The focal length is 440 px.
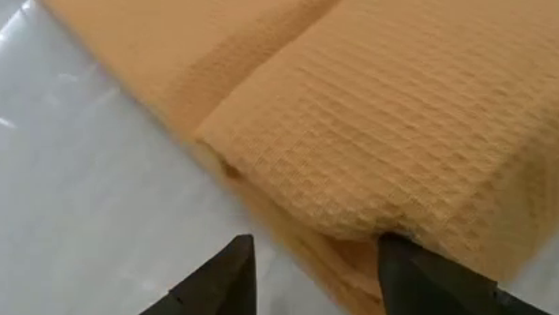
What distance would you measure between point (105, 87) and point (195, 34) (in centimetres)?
4.6

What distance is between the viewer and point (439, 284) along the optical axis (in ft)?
0.24

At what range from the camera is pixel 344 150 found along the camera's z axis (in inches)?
4.61

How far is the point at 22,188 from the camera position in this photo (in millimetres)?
164

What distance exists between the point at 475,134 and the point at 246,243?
0.06 meters

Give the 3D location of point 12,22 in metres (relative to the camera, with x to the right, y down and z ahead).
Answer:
(-0.125, -0.063, 0.206)

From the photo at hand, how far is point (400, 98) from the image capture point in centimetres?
12.1

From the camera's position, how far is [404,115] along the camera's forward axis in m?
0.12

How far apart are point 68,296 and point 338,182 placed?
3.91 inches

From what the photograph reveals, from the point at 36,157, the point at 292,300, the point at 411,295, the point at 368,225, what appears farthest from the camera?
the point at 36,157

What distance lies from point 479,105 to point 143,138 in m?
0.12

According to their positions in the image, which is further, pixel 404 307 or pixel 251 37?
pixel 251 37

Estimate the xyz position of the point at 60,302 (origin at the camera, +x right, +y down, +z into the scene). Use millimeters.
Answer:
(-73, 48, 143)

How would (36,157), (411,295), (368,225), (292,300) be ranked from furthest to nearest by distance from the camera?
1. (36,157)
2. (292,300)
3. (368,225)
4. (411,295)

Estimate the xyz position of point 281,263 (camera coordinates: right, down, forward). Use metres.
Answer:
(0.001, 0.035, 0.143)

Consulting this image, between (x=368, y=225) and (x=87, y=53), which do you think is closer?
(x=368, y=225)

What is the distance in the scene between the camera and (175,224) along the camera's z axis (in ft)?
0.50

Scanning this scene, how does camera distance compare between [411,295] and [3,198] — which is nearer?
[411,295]

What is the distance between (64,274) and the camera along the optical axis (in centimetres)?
14.7

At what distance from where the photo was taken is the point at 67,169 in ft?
0.55

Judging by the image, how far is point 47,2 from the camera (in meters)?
0.20

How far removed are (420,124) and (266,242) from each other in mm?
63

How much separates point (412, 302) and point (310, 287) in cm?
5.9
